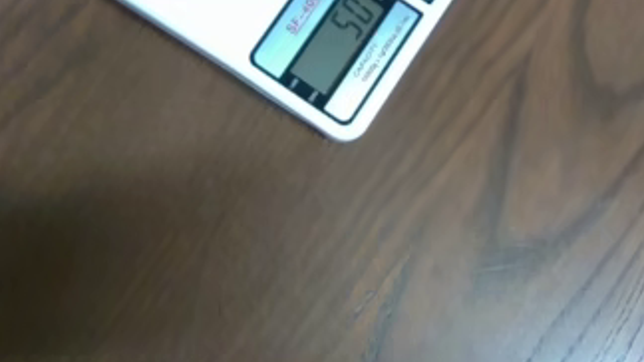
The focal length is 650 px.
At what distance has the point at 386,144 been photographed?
312 millimetres

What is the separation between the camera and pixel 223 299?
0.973 feet

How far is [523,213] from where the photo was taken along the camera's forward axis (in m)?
0.305

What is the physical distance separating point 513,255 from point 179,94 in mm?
177

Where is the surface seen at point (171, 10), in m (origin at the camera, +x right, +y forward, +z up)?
(-0.068, 0.301, 0.077)

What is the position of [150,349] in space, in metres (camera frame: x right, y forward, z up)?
(-0.077, 0.292, -0.076)

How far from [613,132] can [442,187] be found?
9.1cm

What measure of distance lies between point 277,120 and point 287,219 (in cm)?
4.9

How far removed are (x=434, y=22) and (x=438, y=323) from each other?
0.466 feet

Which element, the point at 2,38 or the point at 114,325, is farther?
the point at 2,38

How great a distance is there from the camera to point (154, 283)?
0.298 meters

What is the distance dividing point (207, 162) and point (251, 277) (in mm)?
59

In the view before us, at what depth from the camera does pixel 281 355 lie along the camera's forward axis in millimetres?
292

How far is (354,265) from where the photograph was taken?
30.0cm

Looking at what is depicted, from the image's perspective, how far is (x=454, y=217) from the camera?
0.305 meters

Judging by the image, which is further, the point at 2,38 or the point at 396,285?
the point at 2,38

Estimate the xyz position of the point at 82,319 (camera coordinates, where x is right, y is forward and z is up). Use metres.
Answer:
(-0.108, 0.295, -0.063)

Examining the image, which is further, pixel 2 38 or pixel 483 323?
pixel 2 38

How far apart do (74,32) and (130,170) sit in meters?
0.075

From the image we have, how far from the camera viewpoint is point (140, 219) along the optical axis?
304mm

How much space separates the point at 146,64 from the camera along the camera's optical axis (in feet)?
1.048
